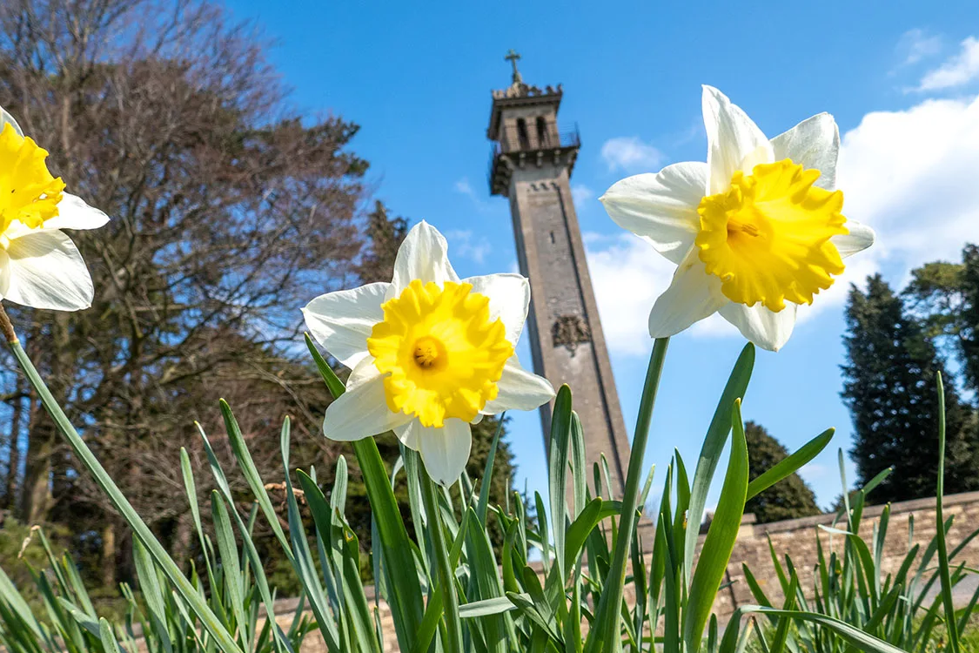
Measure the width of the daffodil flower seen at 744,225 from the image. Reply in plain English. From the image, the width of the daffodil flower seen at 744,225 is estimated at 85 mm.
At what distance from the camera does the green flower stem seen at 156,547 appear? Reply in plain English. From the lens, the green flower stem seen at 156,547 is about 305 mm away.
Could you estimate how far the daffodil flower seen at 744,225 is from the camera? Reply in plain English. From the lens, the daffodil flower seen at 744,225 is about 292 mm away.
